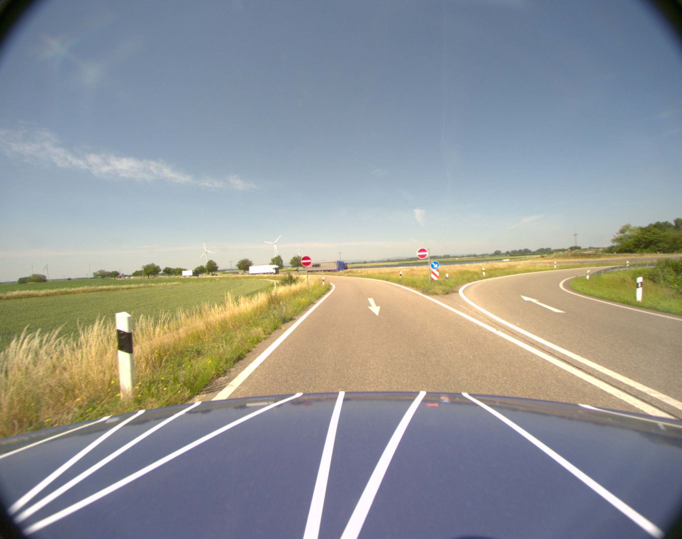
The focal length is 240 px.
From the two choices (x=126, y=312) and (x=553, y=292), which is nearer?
(x=553, y=292)

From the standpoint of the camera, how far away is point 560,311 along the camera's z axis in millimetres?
8652

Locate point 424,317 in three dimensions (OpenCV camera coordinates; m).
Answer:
(2.79, 1.53, 8.08)

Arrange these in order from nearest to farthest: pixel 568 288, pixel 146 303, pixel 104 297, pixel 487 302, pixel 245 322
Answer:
1. pixel 245 322
2. pixel 487 302
3. pixel 568 288
4. pixel 146 303
5. pixel 104 297

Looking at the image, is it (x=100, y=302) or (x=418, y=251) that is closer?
(x=418, y=251)

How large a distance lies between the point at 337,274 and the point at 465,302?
47.9 m

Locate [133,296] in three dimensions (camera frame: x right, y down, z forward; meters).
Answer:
(-27.67, 3.21, 31.73)

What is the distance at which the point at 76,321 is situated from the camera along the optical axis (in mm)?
17595

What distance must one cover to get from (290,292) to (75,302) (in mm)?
29443

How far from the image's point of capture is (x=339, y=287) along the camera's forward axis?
24.6 meters

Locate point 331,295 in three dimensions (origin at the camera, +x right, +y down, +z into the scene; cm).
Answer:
(-73, 163, 1679)

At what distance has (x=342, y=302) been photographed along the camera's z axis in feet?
42.4

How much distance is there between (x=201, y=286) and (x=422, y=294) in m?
45.1

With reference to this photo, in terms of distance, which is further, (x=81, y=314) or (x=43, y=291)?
(x=43, y=291)

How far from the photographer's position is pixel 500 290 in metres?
15.7

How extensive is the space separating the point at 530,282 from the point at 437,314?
18.8m

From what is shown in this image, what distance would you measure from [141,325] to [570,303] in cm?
2340

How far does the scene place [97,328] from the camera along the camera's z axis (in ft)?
48.3

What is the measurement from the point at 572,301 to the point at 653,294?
5.35m

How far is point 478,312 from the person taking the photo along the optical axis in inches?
341

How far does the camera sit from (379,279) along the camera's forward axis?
31.8m

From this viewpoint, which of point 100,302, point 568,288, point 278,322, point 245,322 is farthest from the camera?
point 100,302

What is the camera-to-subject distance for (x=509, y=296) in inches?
507
